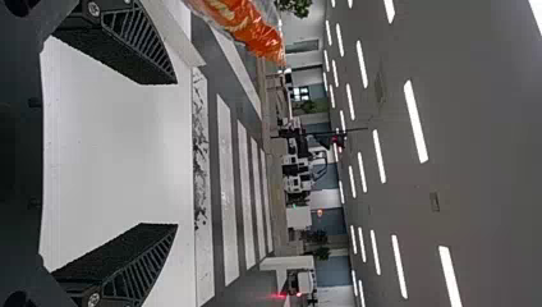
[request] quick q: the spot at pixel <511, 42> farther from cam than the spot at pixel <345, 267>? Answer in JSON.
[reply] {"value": false}
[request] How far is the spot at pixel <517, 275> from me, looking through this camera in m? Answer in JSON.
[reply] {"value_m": 2.37}
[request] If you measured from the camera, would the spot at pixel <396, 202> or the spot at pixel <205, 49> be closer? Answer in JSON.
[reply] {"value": "spot at pixel <205, 49>"}
